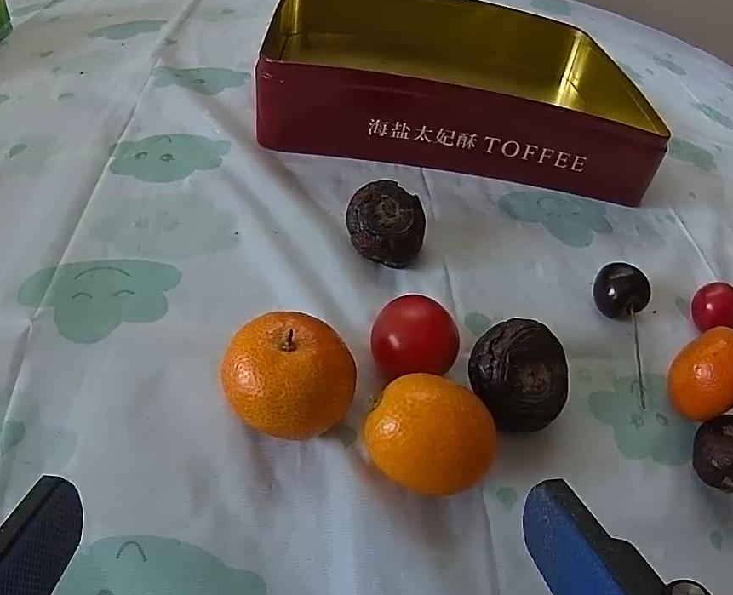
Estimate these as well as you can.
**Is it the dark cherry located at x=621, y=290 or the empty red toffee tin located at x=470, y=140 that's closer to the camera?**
The dark cherry is closer to the camera.

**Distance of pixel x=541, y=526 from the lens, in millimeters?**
The depth is 101 mm.

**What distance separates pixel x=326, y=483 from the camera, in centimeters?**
It's about 15.8 cm away.

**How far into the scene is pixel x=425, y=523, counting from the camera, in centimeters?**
About 15.3 cm.

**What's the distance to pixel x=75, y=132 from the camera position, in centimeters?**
Roughly 26.5 cm.

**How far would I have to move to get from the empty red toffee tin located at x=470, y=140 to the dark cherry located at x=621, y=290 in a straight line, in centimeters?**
I get 10.8 cm.

